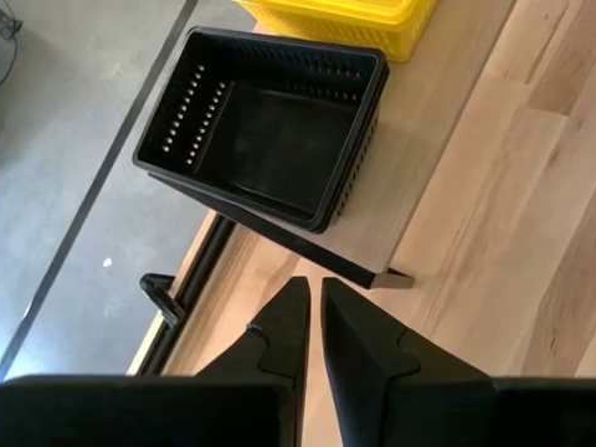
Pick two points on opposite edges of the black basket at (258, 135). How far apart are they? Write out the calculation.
Physical size: about 12.3 cm
Edge pixels: (232, 203), (290, 39)
Size in pixels = sqrt((290 - 232)^2 + (203 - 39)^2) = 174 px
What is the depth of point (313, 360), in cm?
42.7
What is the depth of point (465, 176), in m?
0.40
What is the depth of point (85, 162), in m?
1.93
